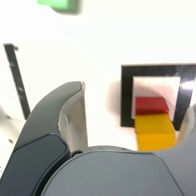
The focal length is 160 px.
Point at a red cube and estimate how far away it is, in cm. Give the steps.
Location: (151, 104)
Edges: (135, 105), (167, 105)
Span in the image = 167 - 135 = 32 px
Real span: about 4.2 cm
Depth = focal length * real span / span in the image = 160 * 4.2 / 32 = 21.0 cm
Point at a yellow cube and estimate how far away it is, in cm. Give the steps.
Location: (156, 131)
Edges: (137, 133), (175, 130)
Span in the image = sqrt((175 - 137)^2 + (133 - 130)^2) = 38 px
Real span: about 3.9 cm
Depth = focal length * real span / span in the image = 160 * 3.9 / 38 = 16.4 cm
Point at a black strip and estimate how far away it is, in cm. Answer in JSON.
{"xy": [17, 86], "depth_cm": 29.3}
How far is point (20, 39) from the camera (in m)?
0.252
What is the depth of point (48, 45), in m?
0.244
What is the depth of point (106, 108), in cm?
26.5
